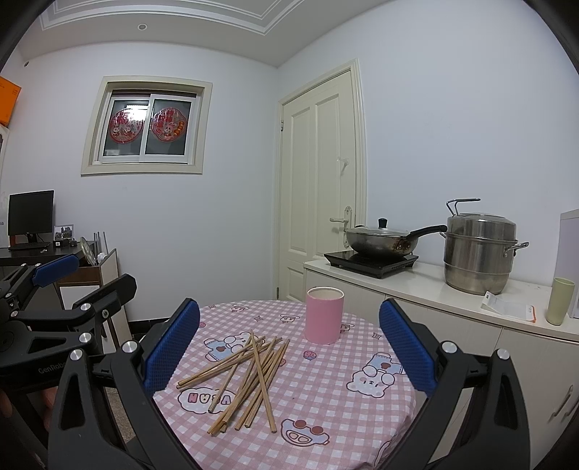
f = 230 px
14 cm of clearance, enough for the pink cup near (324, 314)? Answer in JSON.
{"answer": true}

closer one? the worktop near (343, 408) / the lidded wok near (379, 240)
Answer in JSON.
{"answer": "worktop"}

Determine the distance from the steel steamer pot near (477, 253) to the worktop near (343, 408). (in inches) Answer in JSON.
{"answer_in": 22}

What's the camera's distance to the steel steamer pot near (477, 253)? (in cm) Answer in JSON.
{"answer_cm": 47}

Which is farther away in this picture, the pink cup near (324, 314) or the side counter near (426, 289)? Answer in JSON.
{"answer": "side counter"}

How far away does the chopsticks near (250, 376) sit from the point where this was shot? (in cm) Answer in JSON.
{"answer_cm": 32}

